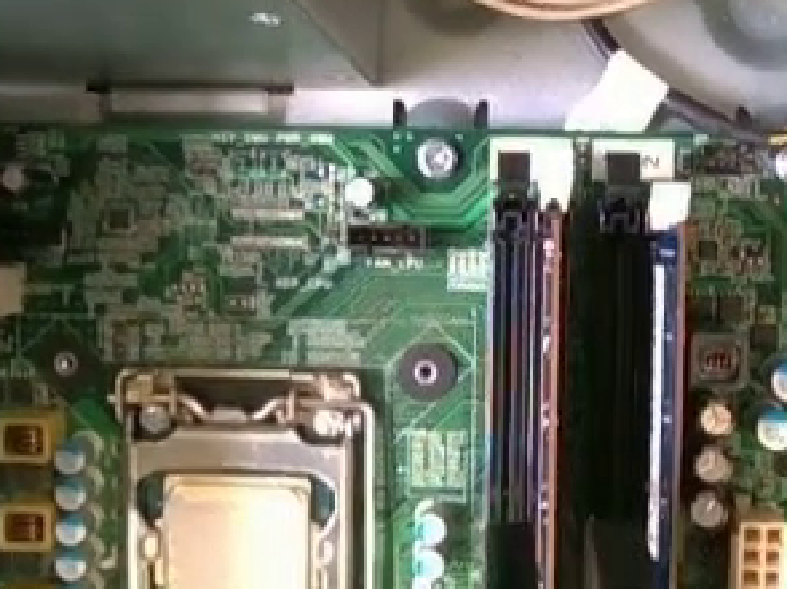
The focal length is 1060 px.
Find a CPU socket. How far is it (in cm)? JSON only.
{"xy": [250, 461], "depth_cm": 21.5}
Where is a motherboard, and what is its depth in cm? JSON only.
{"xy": [17, 421], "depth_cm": 21.3}
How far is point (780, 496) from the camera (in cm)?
21.7
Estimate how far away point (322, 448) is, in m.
0.215
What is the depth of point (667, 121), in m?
0.218
